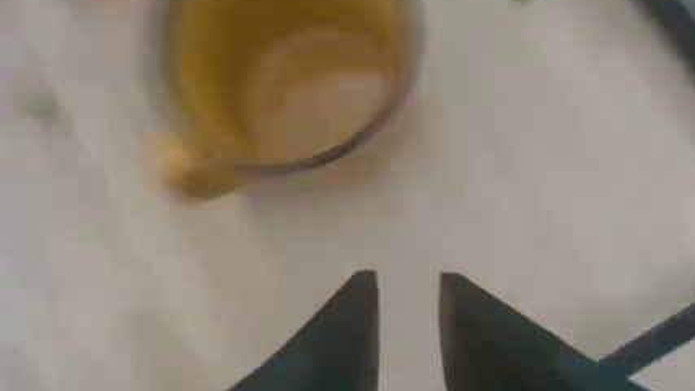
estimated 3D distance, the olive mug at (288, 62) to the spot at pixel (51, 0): 34.1 centimeters.
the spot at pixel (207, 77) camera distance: 25.7 centimeters.
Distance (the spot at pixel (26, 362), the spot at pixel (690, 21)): 62.3 centimeters.
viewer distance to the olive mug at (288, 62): 30.3 centimeters.
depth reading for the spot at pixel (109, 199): 47.4 centimeters.
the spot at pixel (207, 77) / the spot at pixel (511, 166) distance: 25.9 centimeters.
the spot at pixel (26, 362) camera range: 46.6 centimeters.
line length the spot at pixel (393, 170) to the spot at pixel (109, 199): 25.3 centimeters.
